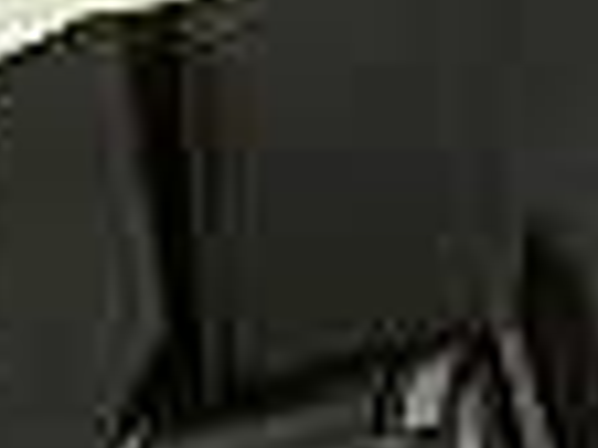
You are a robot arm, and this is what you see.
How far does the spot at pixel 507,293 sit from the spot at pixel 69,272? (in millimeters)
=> Just about 274 millimeters.
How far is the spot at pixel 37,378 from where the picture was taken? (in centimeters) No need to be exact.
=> The spot at pixel 37,378 sits about 56 centimeters away.
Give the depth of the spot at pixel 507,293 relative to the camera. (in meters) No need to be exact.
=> Close to 0.38 meters.
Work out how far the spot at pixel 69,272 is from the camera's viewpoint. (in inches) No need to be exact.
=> The depth is 22 inches.
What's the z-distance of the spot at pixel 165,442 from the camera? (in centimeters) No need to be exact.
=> That's 41 centimeters.
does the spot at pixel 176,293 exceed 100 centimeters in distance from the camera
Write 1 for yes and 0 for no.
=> 0
